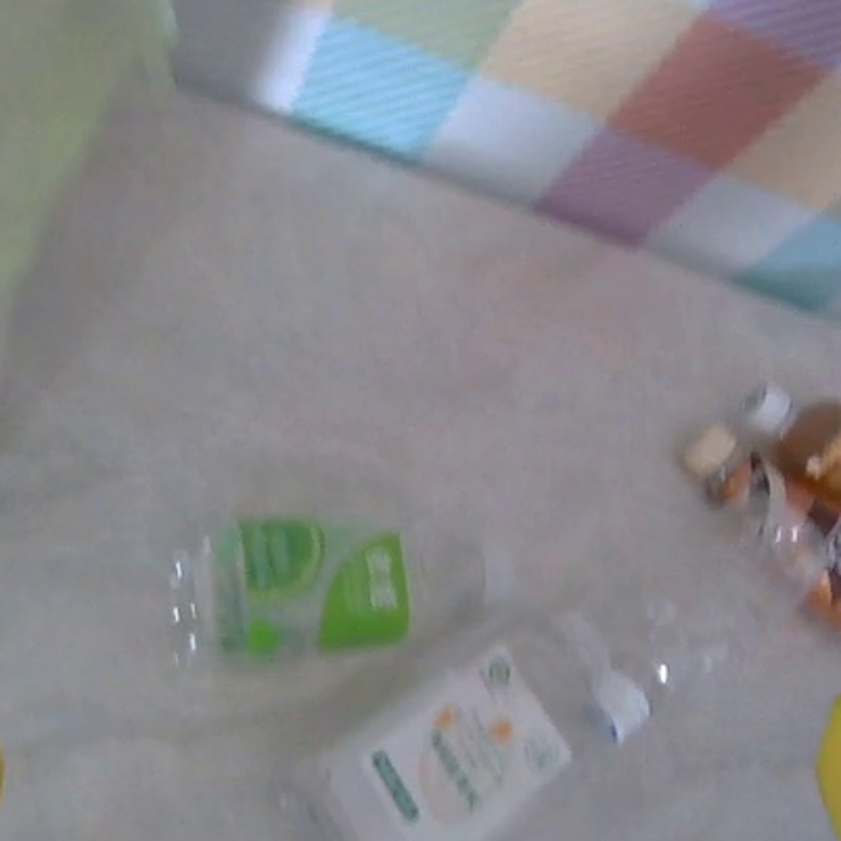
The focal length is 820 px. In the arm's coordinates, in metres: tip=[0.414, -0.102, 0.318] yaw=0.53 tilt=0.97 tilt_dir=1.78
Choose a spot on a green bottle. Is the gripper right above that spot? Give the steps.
Green bottle: pixel (291, 588)
Spot straight below the gripper: (105, 799)
Error right in the picture ≈ 0.056 m
Error up in the picture ≈ 0.078 m
Picture right, in the arm's axes = (cos(yaw), sin(yaw)) = (cos(0.53), sin(0.53)) = (0.863, 0.506)
Picture up, in the arm's axes = (-sin(yaw), cos(yaw)) = (-0.506, 0.863)
Move = error right · picture right + error up · picture up = 0.056 · (0.863, 0.506) + 0.078 · (-0.506, 0.863) = (0.009, 0.096) m
Goal = tip + move = (0.414, -0.102) + (0.009, 0.096) = (0.423, -0.006) m
Distance to move = √(0.009² + 0.096²) = 0.096 m
Lined up (within 0.02 m)? 0.096 ≥ 0.02, so no
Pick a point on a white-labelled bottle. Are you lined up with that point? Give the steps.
White-labelled bottle: pixel (444, 762)
Spot straight below the gripper: (105, 799)
Error right in the picture ≈ 0.127 m
Error up in the picture ≈ 0.014 m
Picture right, in the arm's axes = (cos(yaw), sin(yaw)) = (cos(0.53), sin(0.53)) = (0.863, 0.506)
Picture up, in the arm's axes = (-sin(yaw), cos(yaw)) = (-0.506, 0.863)
Move = error right · picture right + error up · picture up = 0.127 · (0.863, 0.506) + 0.014 · (-0.506, 0.863) = (0.103, 0.076) m
Goal = tip + move = (0.414, -0.102) + (0.103, 0.076) = (0.517, -0.026) m
Distance to move = √(0.103² + 0.076²) = 0.128 m
Lined up (within 0.02 m)? 0.128 ≥ 0.02, so no
